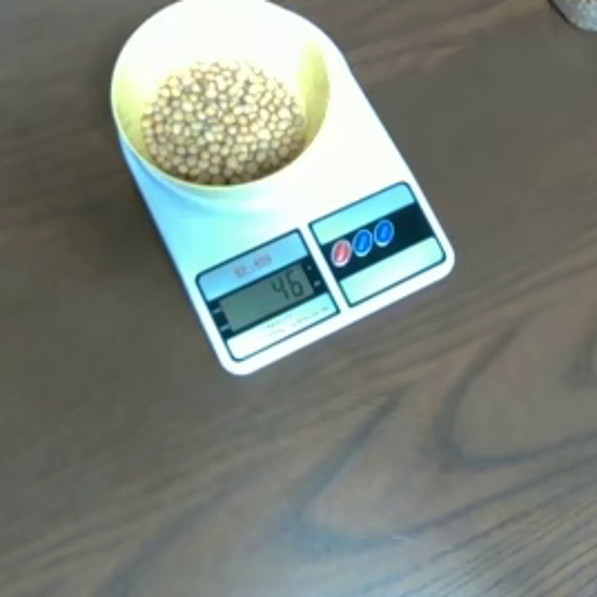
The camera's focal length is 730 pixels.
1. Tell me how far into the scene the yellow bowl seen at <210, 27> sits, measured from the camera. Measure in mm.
Close to 416 mm.
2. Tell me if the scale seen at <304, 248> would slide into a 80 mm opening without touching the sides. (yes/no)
No
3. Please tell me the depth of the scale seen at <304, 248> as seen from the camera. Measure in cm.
Approximately 42.3 cm.
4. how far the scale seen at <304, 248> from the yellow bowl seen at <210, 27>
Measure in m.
My estimate is 0.138 m.
